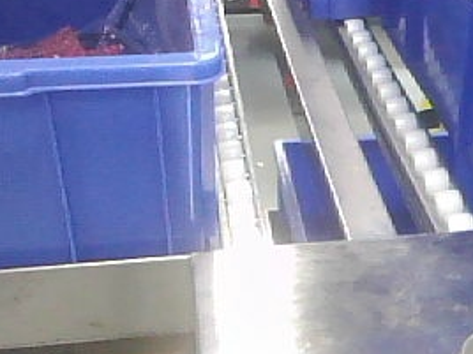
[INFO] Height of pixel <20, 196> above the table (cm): 5.2
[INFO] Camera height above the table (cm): 28.9
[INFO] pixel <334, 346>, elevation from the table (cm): 0.0
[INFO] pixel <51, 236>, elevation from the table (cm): 1.9
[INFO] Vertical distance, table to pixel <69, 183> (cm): 5.9
